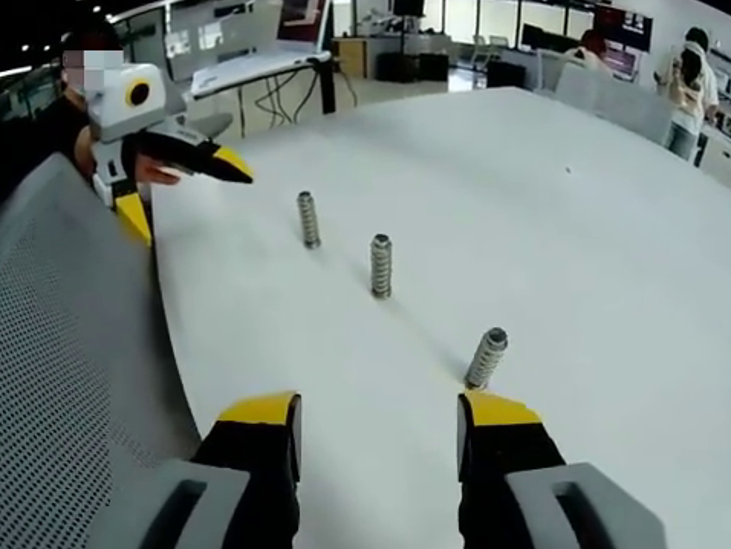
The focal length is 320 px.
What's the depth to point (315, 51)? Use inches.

19.5 in

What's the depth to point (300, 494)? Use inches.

6.3 in

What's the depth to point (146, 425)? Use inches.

6.9 in

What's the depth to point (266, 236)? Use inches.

13.6 in

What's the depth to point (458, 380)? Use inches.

8.4 in

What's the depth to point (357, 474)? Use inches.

6.6 in

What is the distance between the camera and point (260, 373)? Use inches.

8.8 in

